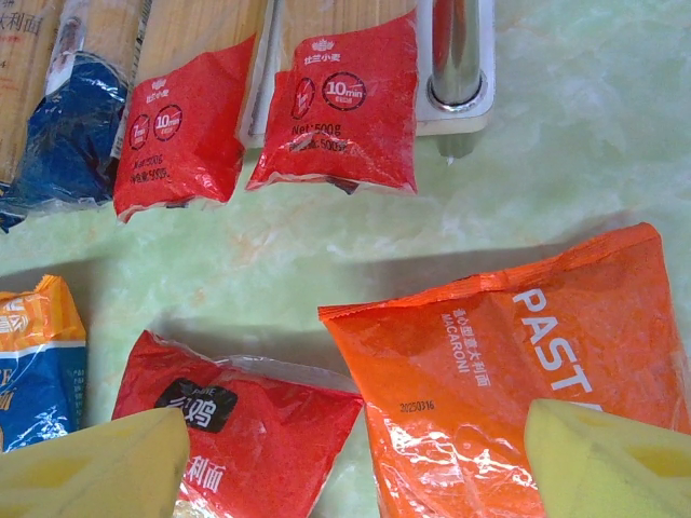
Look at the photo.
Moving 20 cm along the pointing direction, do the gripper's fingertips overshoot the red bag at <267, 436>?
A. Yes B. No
A.
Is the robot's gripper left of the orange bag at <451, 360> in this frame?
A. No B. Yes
B.
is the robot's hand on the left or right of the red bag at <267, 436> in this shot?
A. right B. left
A.
